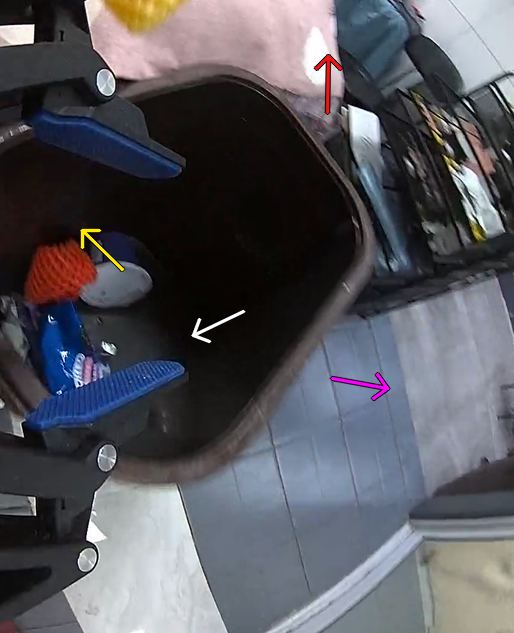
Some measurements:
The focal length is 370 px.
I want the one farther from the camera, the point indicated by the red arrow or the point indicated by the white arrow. point indicated by the white arrow
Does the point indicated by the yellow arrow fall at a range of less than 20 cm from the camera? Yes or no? No
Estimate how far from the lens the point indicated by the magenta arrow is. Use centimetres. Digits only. 146.1
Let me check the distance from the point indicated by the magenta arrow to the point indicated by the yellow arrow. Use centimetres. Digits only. 136.1
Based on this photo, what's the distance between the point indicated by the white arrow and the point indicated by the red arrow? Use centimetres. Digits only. 38.0
